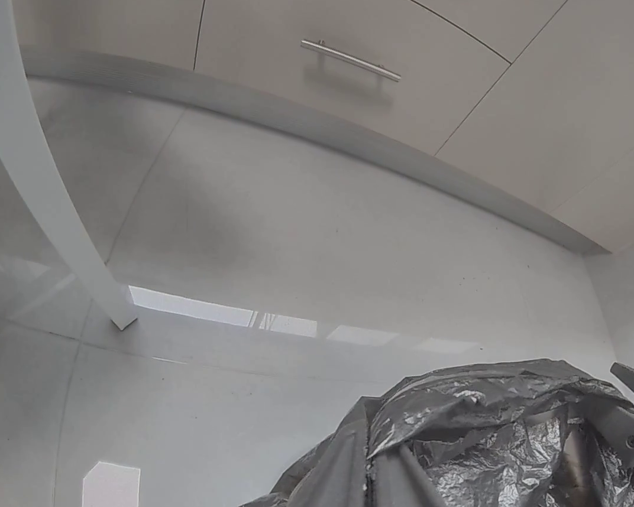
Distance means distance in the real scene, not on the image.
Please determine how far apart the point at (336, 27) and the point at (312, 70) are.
7.8 cm.
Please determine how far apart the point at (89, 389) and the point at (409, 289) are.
48.7 cm.
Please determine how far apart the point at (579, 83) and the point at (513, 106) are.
12.6 cm.
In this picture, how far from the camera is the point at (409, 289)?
51.2 cm.
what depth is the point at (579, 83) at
36.2 cm.
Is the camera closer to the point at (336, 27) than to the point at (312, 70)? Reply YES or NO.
YES.
